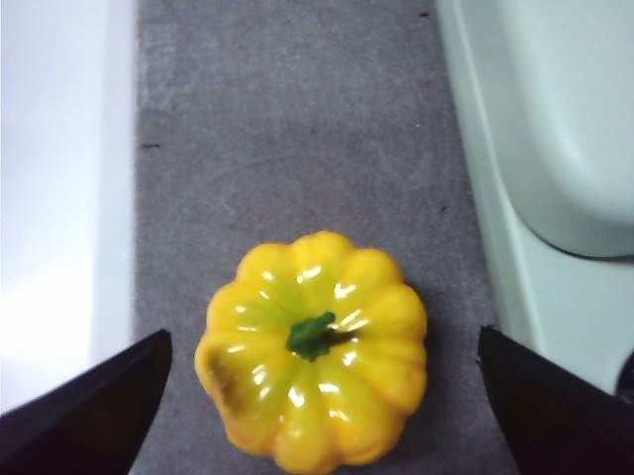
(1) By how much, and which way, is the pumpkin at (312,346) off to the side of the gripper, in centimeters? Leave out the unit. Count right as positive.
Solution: -0.5
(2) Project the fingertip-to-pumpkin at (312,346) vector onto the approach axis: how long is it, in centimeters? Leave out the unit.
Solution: 0.8
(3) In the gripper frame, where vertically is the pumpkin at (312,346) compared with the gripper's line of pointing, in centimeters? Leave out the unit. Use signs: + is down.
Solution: 0.7
